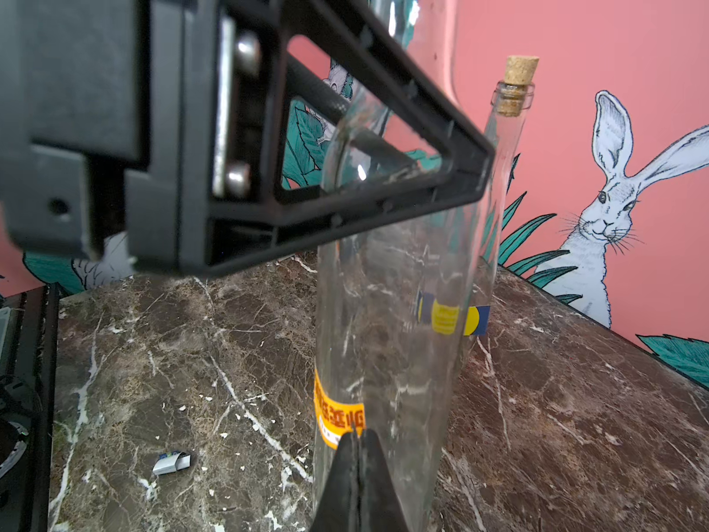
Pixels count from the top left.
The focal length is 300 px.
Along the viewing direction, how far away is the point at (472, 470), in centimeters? 32 cm.
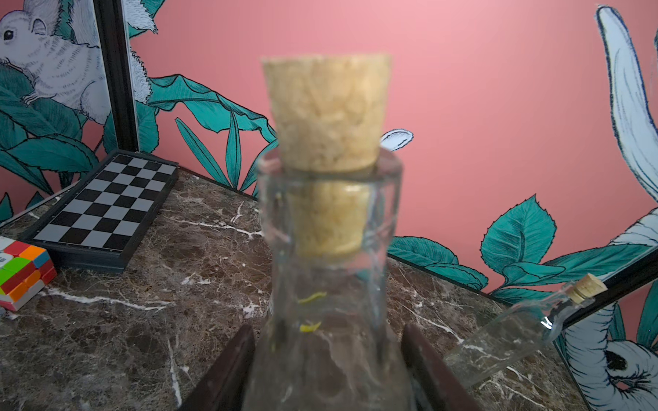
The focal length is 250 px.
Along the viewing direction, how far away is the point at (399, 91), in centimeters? 46 cm.
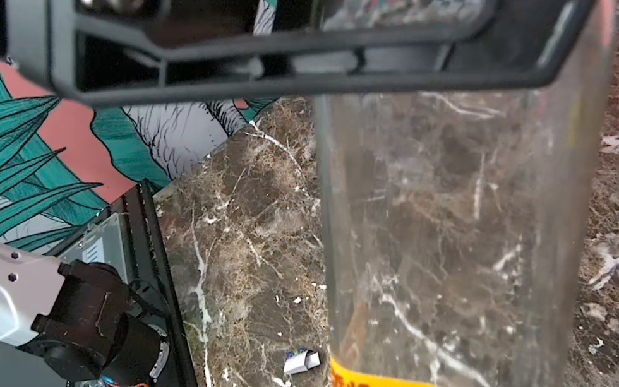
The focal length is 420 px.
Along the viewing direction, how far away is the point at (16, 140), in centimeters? 60 cm.
